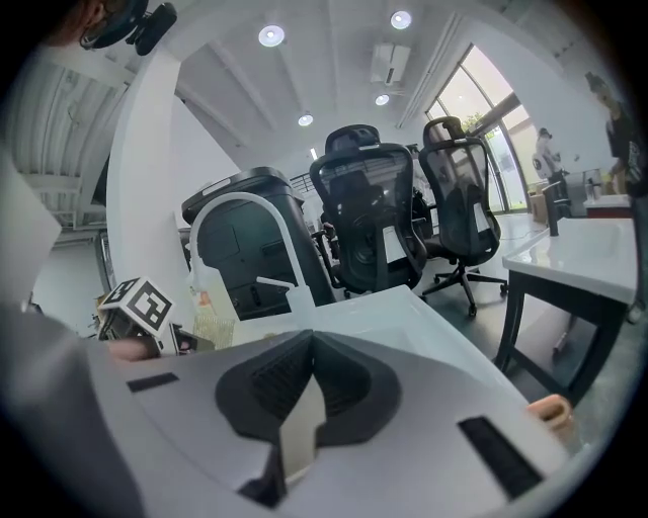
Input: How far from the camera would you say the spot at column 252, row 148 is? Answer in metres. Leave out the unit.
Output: 4.282
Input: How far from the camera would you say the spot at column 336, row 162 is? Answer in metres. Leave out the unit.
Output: 0.575
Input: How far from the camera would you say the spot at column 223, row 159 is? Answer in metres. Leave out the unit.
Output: 2.182
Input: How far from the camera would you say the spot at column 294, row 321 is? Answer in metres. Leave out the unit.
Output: 0.397
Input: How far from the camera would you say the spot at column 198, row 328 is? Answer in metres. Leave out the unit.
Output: 0.241
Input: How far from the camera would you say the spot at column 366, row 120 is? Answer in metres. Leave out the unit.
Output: 4.125
